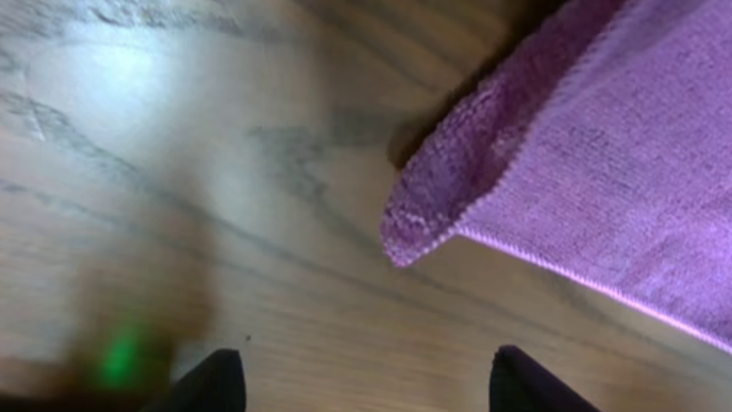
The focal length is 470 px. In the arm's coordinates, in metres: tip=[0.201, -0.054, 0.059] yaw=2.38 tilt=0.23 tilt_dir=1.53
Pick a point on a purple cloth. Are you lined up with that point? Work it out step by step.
Purple cloth: at (621, 164)
Spot straight below the gripper: (322, 173)
Error right in the picture ≈ 0.105 m
Error up in the picture ≈ -0.002 m
Picture right, in the arm's axes = (cos(yaw), sin(yaw)) = (cos(2.38), sin(2.38)) = (-0.724, 0.690)
Picture up, in the arm's axes = (-sin(yaw), cos(yaw)) = (-0.690, -0.724)
Move = error right × picture right + error up × picture up = 0.105 × (-0.724, 0.690) + (-0.002) × (-0.690, -0.724) = (-0.075, 0.074) m
Target = tip + move = (0.201, -0.054) + (-0.075, 0.074) = (0.126, 0.020) m
Distance to move = √((-0.075)² + 0.074²) = 0.105 m
Lined up (within 0.02 m)? 0.105 ≥ 0.02, so no
